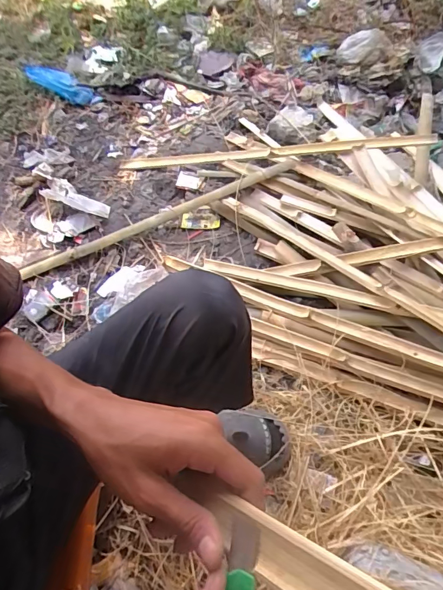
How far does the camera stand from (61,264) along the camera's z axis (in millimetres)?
1061

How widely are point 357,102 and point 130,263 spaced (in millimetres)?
983

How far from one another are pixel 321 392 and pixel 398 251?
1.247ft

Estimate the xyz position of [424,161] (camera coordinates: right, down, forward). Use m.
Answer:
(0.608, -0.400, 1.265)

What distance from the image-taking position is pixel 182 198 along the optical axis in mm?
1193

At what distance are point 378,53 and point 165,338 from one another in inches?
56.69

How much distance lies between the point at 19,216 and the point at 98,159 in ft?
0.939

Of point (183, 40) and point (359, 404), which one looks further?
point (183, 40)

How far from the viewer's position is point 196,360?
1.591ft

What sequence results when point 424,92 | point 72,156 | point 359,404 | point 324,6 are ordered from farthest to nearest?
1. point 324,6
2. point 424,92
3. point 72,156
4. point 359,404

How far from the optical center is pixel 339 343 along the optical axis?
92.2 cm

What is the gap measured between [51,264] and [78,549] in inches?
27.10

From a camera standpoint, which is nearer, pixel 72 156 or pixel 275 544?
pixel 275 544

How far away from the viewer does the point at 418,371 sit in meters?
0.884

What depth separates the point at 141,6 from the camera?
5.069 ft

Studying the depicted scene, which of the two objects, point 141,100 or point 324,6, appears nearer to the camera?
point 141,100

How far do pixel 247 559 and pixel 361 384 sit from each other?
0.687 meters

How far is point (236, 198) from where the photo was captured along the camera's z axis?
45.89 inches

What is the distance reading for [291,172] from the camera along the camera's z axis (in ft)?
3.861

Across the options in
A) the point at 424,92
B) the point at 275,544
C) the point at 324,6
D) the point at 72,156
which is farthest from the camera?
the point at 324,6

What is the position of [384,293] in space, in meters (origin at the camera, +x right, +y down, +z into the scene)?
(0.360, -0.003, 0.931)

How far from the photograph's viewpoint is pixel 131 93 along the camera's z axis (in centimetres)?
136.3

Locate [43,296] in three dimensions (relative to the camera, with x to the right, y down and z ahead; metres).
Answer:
(-0.428, 0.003, 1.013)
